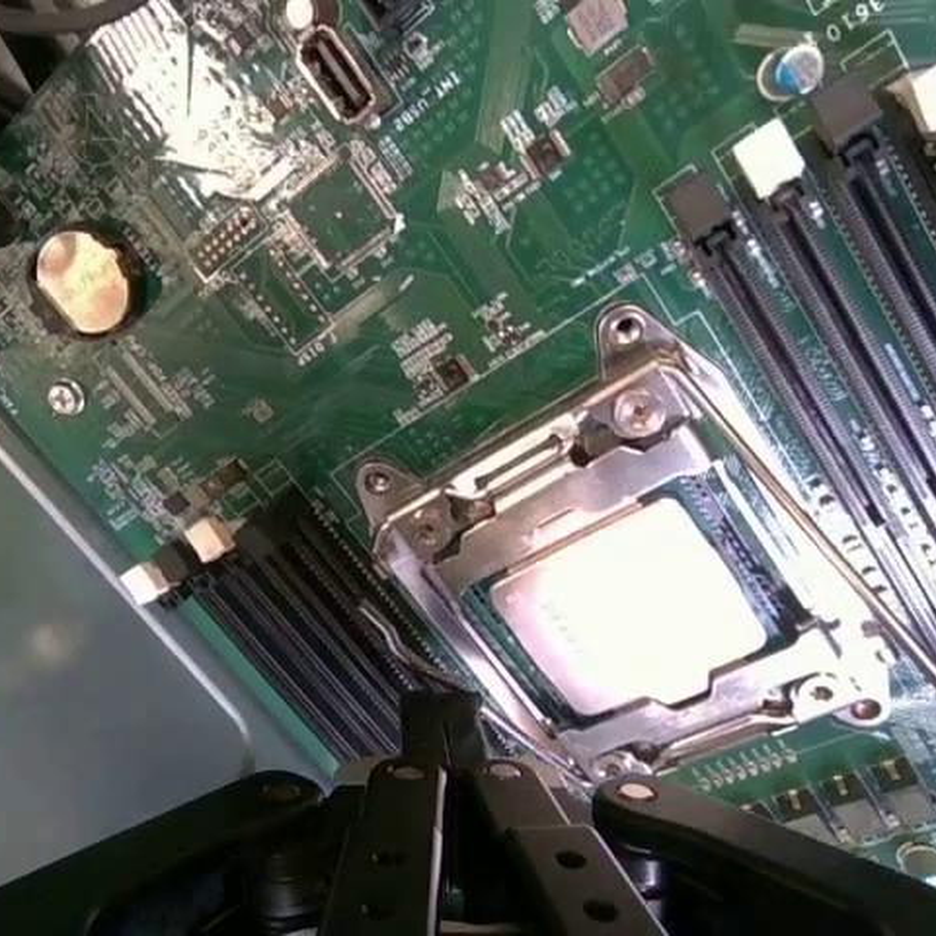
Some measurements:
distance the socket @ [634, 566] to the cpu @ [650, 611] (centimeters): 1.1
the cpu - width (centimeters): 4.2
